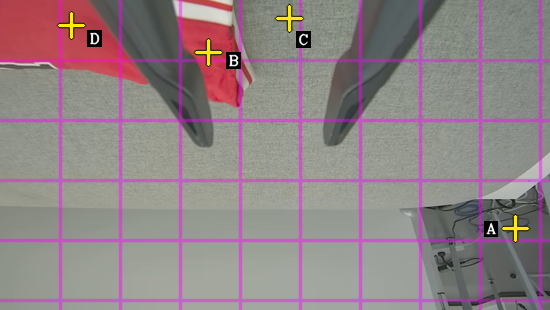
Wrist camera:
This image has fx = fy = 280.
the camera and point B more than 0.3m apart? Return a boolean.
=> false
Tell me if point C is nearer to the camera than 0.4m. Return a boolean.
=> true
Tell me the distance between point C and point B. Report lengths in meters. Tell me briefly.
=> Between point C and point B, the distance is 0.061m.
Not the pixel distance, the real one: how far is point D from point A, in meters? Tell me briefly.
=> The actual distance between point D and point A is close to 1.828m.
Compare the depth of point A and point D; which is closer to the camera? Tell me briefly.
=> Of point A and point D, the shallower in depth is point D.
